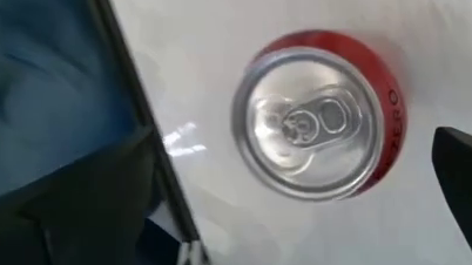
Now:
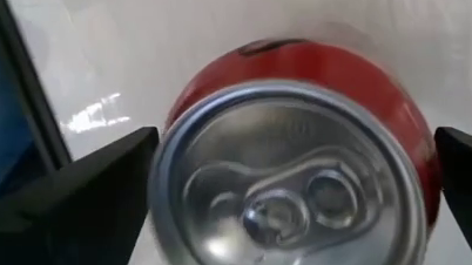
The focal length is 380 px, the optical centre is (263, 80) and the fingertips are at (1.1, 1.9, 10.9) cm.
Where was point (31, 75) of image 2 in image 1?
[140, 95]
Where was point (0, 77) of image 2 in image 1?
[115, 92]
